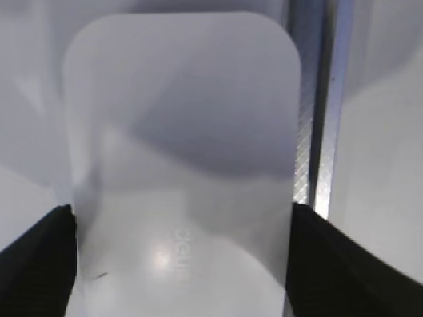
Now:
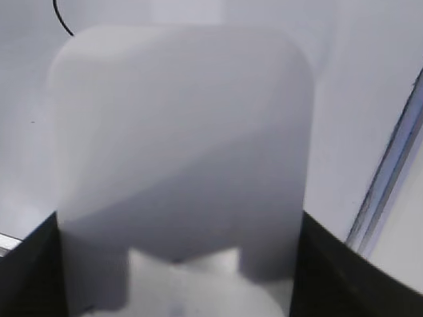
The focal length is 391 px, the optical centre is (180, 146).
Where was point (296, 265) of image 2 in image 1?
on the gripper
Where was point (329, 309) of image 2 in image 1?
on the gripper
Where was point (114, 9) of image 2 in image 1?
out of view
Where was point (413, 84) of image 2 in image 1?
out of view
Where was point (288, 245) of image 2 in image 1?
on the gripper
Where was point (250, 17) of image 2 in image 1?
out of view
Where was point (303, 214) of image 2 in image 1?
on the gripper
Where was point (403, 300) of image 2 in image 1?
on the gripper
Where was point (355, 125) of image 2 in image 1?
out of view
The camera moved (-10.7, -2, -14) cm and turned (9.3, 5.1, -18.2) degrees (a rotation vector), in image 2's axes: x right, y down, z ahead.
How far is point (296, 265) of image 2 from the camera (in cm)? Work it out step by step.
In image 1: it moves with the camera, so can't triangulate
Depth by eye ≈ 9.9 cm
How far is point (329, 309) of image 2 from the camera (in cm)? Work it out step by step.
In image 1: it moves with the camera, so can't triangulate
Depth by eye ≈ 7.8 cm
